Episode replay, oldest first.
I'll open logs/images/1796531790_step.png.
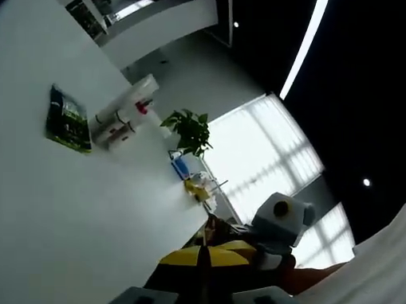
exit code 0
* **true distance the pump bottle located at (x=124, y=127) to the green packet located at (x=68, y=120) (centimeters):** 13
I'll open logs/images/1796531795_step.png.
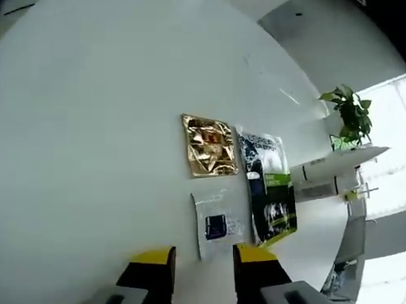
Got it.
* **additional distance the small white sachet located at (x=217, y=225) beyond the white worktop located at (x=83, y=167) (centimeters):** 5
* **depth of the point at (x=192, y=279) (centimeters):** 11
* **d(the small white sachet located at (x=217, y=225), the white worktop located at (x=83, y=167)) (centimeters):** 12
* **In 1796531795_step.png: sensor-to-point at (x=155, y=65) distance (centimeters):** 16
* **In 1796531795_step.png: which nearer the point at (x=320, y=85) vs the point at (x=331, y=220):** point at (x=331, y=220)
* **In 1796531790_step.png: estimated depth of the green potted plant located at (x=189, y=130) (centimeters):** 120
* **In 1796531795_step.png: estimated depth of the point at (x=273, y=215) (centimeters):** 19
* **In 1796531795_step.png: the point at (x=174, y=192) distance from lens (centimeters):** 13
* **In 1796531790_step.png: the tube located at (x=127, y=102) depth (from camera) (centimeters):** 32
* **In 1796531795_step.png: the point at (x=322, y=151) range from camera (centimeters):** 51
